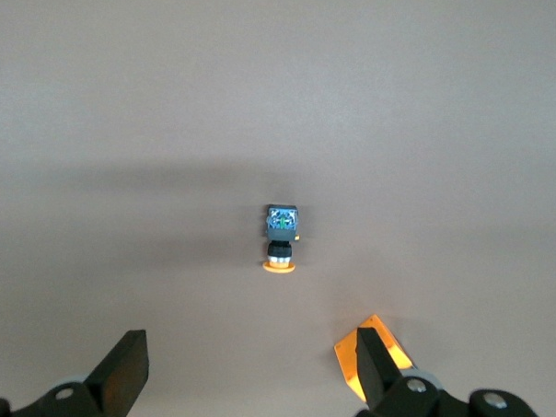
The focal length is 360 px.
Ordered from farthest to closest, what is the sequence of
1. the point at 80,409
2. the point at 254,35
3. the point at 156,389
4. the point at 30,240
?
the point at 156,389, the point at 30,240, the point at 254,35, the point at 80,409

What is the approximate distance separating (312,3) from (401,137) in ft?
0.60

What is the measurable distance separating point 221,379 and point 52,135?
14.62 inches

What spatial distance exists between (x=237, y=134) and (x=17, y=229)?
0.952 ft

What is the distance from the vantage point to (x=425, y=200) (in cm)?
44.2

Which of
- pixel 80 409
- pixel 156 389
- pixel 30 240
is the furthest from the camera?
pixel 156 389

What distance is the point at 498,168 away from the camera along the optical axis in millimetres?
439

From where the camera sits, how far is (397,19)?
399 millimetres

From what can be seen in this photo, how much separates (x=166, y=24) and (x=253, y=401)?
1.599ft

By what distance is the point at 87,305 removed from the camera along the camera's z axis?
44.8 cm

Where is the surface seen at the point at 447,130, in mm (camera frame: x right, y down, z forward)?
(204, -94, 426)

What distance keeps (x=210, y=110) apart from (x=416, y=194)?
269 millimetres

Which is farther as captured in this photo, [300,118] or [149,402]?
[149,402]

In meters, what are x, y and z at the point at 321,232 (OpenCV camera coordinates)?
(0.054, 0.030, 0.444)

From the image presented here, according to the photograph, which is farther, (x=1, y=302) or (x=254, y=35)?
(x=1, y=302)

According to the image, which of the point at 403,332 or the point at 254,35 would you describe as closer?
the point at 254,35

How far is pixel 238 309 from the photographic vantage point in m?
0.46

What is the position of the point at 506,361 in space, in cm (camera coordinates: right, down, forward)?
(31.7, 21.2, 49.3)

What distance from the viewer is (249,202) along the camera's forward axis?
0.43 meters

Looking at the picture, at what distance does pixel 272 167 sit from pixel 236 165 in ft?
0.14

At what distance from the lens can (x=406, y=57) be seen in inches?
16.04

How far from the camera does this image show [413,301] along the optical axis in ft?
1.53

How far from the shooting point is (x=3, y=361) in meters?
0.46
